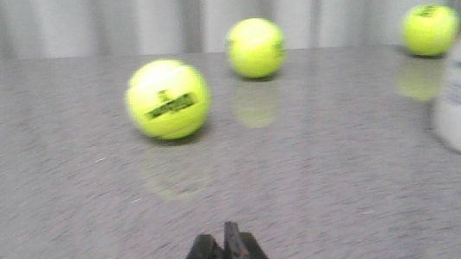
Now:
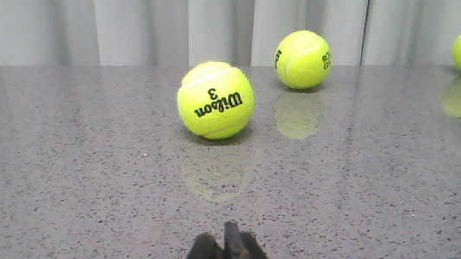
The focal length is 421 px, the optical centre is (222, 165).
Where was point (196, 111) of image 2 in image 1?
[149, 113]
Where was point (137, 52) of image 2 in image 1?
[86, 42]
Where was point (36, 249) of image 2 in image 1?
out of view
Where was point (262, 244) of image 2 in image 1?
hidden
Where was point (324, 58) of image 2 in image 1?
[276, 46]
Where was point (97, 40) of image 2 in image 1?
[42, 30]
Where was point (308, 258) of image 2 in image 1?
out of view
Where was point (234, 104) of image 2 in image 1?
[187, 105]
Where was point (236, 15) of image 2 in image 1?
[187, 1]
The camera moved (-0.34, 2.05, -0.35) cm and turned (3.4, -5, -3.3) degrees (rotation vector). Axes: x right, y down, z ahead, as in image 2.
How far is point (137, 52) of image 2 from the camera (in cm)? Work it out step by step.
Match in image 1: (86, 42)
Lens distortion: small
Without the rotation = (86, 42) rotated by (-3.4, 5, 3.3) degrees = (134, 65)
Parallax in y = 65 - 52 = 13 px
Pixels from centre = 65 - 165 = -100 px
Depth = (focal length * move down - pixels from centre * move ahead) / parallax = (421 * 2.05 - (-100) * (-0.35)) / 13 = (863.05 - 35) / 13 = 828.05 / 13 = 63.7 cm
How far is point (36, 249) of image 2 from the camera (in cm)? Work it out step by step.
Match in image 1: out of view, so can't triangulate
Estimated depth ~ 24.7 cm
